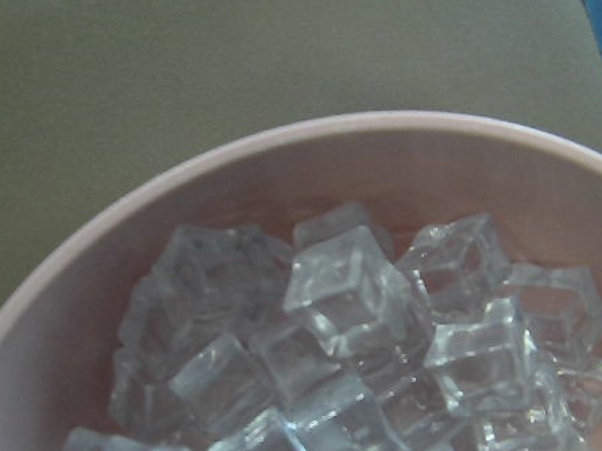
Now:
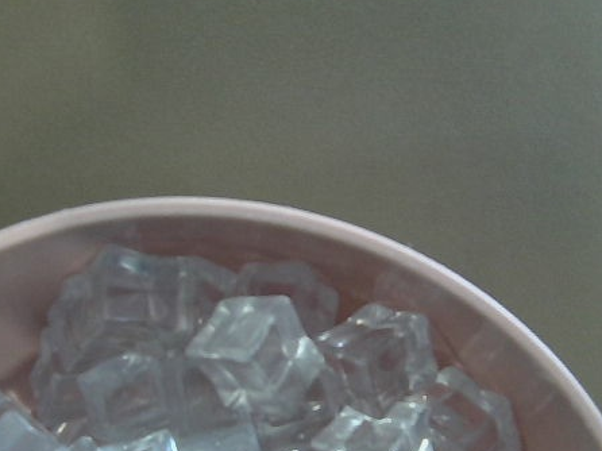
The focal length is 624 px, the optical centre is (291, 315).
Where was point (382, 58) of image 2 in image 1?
[342, 20]
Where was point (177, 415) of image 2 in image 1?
[281, 386]
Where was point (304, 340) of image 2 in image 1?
[388, 267]
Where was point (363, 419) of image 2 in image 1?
[459, 329]
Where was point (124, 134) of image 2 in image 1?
[120, 158]
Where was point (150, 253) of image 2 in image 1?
[217, 227]
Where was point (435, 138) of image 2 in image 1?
[411, 78]
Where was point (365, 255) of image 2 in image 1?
[443, 144]
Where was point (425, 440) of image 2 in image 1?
[526, 331]
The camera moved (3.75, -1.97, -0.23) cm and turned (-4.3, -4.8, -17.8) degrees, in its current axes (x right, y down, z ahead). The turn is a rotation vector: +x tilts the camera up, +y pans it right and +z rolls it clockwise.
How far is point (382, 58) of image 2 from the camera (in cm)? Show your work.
Same point in image 1: (342, 20)
Lens distortion: small
Corrected for the turn = (342, 20) rotated by (4.3, 4.8, 17.8) degrees = (498, -4)
Disparity in x = 498 − 382 = 116 px
Pixels from centre = 498 − 291 = 207 px
Depth = (focal length × move right − pixels from centre × move ahead) ÷ disparity = (624 × 3.75 − 207 × (-0.23)) ÷ 116 = (2340 − (-47.61)) ÷ 116 = 2387.61 ÷ 116 = 20.6 cm
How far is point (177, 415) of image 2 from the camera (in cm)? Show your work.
Same point in image 1: (281, 386)
Lens distortion: small
Corrected for the turn = (281, 386) rotated by (4.3, 4.8, 17.8) degrees = (318, 341)
Disparity in x = 318 − 177 = 141 px
Pixels from centre = 318 − 291 = 27 px
Depth = (focal length × move right − pixels from centre × move ahead) ÷ disparity = (624 × 3.75 − 27 × (-0.23)) ÷ 141 = (2340 − (-6.21)) ÷ 141 = 2346.21 ÷ 141 = 16.6 cm
